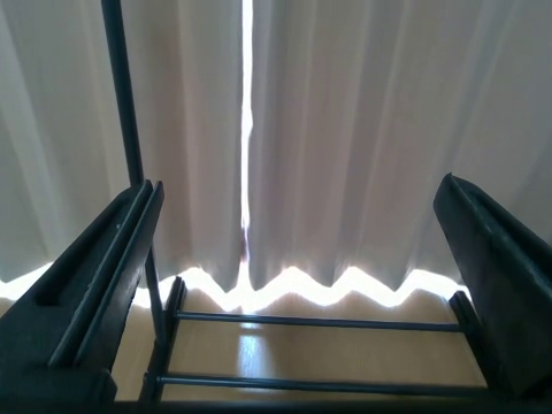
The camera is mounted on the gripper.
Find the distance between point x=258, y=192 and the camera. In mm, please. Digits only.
803

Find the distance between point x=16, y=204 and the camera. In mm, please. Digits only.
867

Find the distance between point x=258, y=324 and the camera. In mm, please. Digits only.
915

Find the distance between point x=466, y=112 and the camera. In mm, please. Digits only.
722

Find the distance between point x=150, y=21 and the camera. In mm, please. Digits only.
621

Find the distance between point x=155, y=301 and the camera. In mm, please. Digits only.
743

